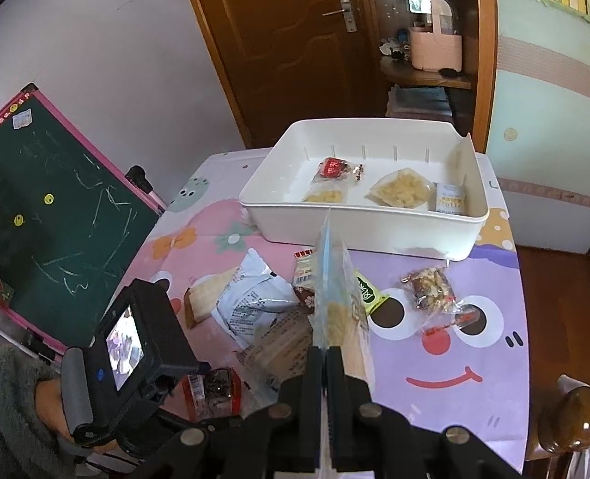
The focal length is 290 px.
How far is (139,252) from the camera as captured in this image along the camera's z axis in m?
0.527

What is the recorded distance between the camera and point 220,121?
1.566 m

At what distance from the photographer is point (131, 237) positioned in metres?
0.734

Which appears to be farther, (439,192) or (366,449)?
(439,192)

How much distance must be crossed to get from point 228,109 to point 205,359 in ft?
5.388

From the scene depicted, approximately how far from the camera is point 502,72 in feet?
1.838

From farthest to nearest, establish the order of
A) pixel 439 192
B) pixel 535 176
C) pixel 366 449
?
pixel 535 176 → pixel 439 192 → pixel 366 449

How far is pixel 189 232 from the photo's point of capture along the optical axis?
20.25 inches

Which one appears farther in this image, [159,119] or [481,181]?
[159,119]

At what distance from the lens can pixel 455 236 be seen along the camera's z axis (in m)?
0.288

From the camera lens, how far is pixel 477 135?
741 mm

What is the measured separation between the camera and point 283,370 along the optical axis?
0.237m

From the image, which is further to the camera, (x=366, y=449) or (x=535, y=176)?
(x=535, y=176)

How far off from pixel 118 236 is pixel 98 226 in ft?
0.231

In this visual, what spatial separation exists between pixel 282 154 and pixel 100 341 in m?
0.399

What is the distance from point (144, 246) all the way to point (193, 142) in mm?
1023

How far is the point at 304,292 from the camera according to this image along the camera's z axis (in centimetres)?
28.6

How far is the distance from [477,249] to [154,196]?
0.855m

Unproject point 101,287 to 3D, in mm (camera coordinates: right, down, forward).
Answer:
(-530, 106, 630)

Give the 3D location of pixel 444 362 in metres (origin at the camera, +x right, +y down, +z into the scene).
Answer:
(0.158, 0.128, 0.248)

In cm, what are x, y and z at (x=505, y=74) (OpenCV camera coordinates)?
(59.5, -53.1, 56.0)

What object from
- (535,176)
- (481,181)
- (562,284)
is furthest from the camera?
(562,284)

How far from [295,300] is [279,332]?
39 mm
